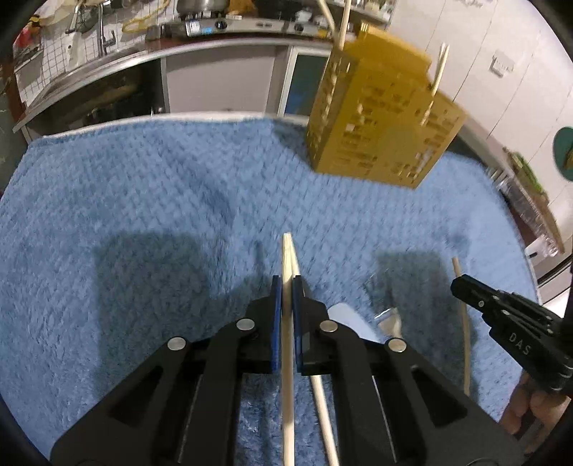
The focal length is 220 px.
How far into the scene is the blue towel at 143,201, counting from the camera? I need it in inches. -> 6.7 in
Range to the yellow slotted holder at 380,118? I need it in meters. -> 0.173 m
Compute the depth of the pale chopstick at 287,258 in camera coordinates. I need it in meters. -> 0.132 m
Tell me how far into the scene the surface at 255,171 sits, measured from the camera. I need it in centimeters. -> 21.2 cm
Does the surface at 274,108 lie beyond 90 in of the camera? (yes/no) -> no
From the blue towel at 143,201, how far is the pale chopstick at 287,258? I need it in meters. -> 0.141 m
